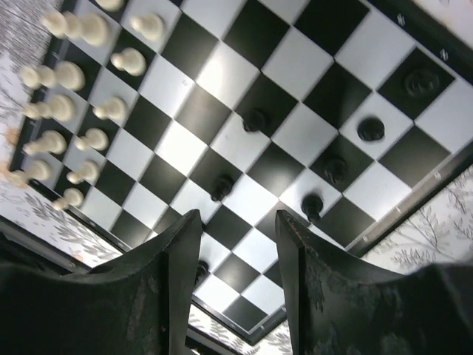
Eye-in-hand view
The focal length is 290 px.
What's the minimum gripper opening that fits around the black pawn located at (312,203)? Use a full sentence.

The width of the black pawn located at (312,203) is 14 millimetres.

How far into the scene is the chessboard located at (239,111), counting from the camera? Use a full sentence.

The distance between the lens and the chessboard located at (239,111) is 197 millimetres.

